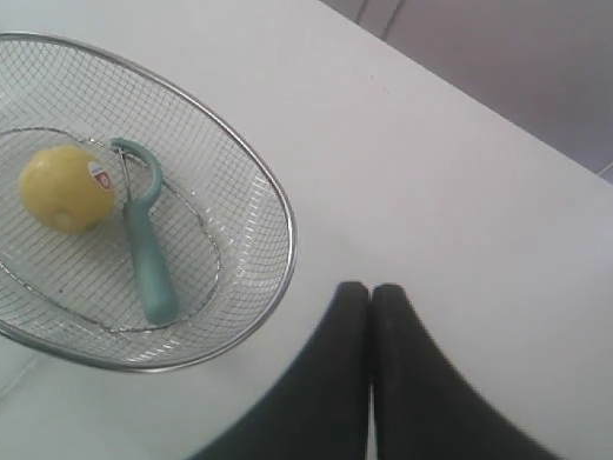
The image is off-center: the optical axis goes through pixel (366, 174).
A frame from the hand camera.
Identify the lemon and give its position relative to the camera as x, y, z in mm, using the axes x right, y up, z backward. [-208, -11, -405]
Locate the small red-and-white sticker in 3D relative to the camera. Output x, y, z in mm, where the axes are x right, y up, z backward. [-195, 1, -424]
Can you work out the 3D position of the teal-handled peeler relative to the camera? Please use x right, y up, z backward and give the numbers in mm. [-151, -89, -423]
